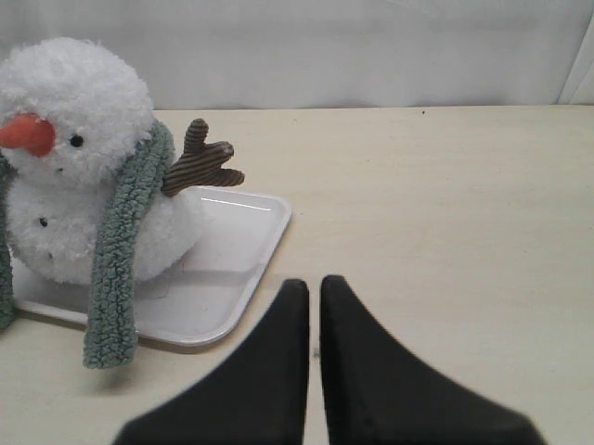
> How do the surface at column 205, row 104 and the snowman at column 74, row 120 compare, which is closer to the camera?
The snowman at column 74, row 120
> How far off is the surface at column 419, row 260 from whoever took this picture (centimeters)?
41.4 centimeters
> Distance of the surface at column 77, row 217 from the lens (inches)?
12.9 inches
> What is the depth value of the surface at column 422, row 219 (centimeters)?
46.6 centimeters
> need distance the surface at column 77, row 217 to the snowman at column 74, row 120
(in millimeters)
73 millimeters
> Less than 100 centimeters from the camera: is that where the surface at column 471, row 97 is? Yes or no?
Yes
